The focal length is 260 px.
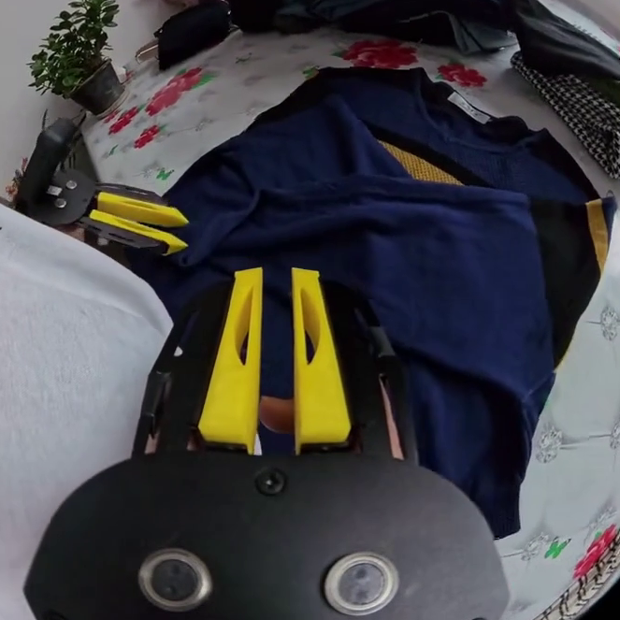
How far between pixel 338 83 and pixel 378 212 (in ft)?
1.189

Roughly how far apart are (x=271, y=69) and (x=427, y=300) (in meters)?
0.713

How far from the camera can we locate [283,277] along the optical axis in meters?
0.343

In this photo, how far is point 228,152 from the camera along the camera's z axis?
42.3 centimetres

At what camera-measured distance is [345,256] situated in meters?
0.327

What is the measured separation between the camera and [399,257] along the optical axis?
12.13 inches

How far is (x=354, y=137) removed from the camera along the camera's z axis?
1.186 feet

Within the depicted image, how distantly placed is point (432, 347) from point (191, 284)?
1.137 feet

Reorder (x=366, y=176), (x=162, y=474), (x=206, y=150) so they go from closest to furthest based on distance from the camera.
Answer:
(x=162, y=474) → (x=366, y=176) → (x=206, y=150)

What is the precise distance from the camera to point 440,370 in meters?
0.266

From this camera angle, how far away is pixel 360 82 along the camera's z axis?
0.417 metres

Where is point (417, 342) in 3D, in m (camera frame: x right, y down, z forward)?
(0.116, 0.036, 0.275)

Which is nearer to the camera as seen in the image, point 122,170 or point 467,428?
point 467,428

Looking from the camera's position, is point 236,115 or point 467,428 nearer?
point 467,428

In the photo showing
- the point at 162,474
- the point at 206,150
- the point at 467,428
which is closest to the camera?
the point at 162,474

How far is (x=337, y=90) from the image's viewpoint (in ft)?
1.380

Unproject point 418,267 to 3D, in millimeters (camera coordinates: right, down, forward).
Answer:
(130, -47, 301)

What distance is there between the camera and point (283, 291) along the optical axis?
338 millimetres

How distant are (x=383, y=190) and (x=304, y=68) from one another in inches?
18.95

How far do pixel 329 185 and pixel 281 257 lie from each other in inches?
4.95

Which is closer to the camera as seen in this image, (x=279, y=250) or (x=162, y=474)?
(x=162, y=474)

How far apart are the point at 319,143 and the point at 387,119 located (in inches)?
5.31

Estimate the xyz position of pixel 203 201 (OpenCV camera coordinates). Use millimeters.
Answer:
(-194, -200, 430)
